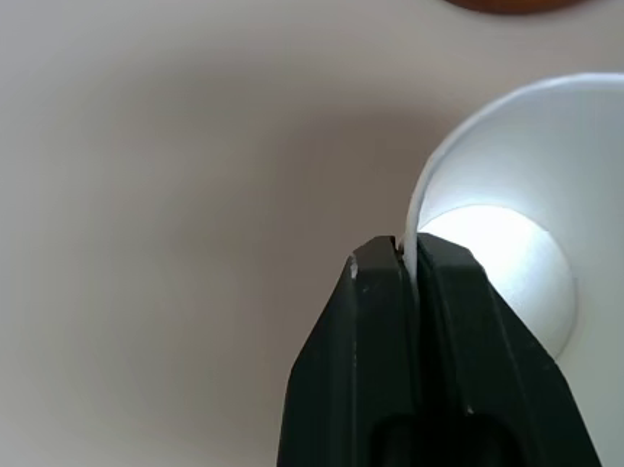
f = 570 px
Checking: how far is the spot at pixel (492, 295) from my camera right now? Approximately 0.071 m.
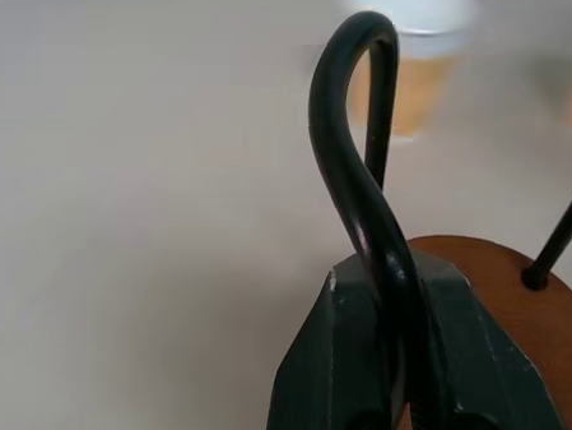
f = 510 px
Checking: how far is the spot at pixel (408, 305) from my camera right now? Approximately 0.067 m.
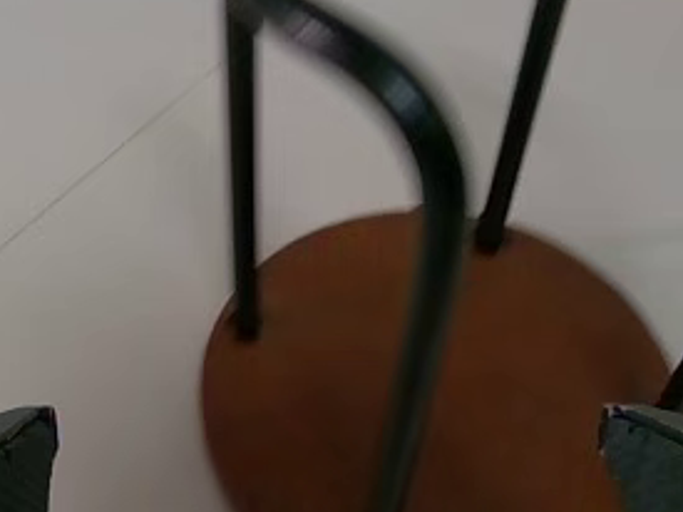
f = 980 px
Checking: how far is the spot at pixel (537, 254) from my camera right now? Approximately 0.248 m.
